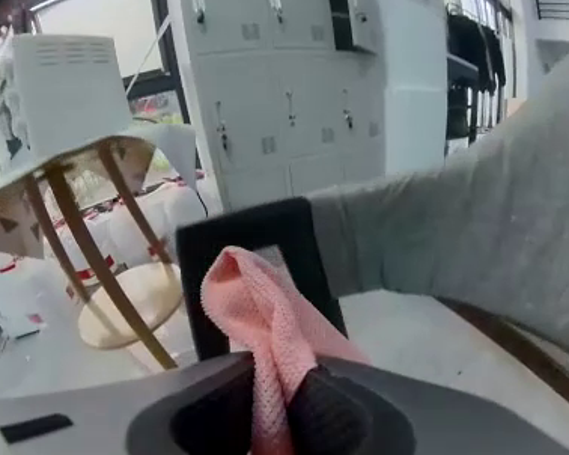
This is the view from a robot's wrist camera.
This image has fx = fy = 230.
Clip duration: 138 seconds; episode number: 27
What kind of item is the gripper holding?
Cloth
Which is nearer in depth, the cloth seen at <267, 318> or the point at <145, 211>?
cloth seen at <267, 318>
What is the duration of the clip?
138 seconds
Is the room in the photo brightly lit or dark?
Bright
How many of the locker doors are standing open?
One locker door is standing open.
